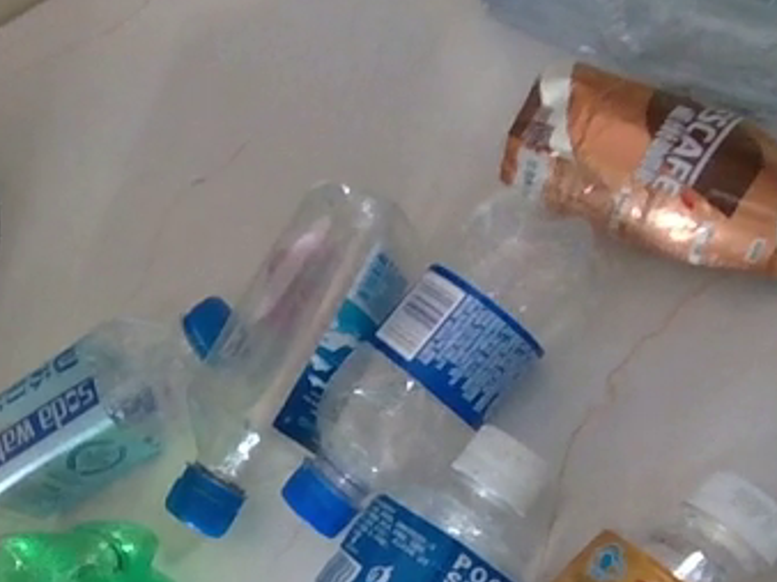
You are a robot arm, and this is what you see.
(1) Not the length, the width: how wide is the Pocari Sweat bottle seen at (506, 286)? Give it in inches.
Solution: 2.1in
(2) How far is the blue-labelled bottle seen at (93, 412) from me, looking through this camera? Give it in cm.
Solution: 41.0cm
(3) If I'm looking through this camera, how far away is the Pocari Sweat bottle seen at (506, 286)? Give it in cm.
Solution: 33.8cm
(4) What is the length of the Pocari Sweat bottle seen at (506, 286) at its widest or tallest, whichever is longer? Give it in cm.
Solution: 15.4cm
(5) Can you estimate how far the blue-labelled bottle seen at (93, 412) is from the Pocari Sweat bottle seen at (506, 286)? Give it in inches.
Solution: 7.5in
